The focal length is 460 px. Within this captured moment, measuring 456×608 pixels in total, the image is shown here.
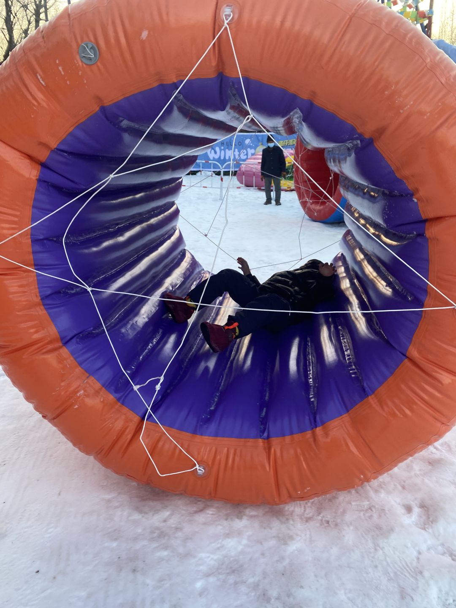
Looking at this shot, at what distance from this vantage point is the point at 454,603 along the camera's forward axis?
1320 mm

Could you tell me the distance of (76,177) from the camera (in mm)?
1547

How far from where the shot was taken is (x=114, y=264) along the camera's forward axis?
2.19 meters

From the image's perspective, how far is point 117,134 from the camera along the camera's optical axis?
58.2 inches

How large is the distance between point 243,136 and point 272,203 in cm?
318

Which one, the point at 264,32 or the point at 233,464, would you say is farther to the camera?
the point at 233,464

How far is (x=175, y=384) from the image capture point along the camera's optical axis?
1.82 meters

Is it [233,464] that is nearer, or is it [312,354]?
[233,464]

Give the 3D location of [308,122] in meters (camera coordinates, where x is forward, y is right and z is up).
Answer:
(1.40, 0.25, 0.56)

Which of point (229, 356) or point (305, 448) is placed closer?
point (305, 448)

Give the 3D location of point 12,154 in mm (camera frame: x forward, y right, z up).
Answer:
(1370, -646, 447)

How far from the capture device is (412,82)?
1.19 m

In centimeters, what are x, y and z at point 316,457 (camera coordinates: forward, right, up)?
(151, 29, -51)

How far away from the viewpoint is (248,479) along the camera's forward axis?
61.2 inches

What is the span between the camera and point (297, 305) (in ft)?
7.78

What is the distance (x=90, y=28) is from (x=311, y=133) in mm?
718

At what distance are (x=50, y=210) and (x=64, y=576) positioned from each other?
115cm

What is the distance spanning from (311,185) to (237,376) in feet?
11.7

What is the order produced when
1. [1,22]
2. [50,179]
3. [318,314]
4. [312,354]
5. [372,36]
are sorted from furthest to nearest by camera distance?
[1,22]
[318,314]
[312,354]
[50,179]
[372,36]

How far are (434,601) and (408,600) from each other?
0.07 m

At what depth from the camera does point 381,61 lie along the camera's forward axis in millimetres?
1184

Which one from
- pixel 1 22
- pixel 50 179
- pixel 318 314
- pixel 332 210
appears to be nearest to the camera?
pixel 50 179

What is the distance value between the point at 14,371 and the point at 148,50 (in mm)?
1064
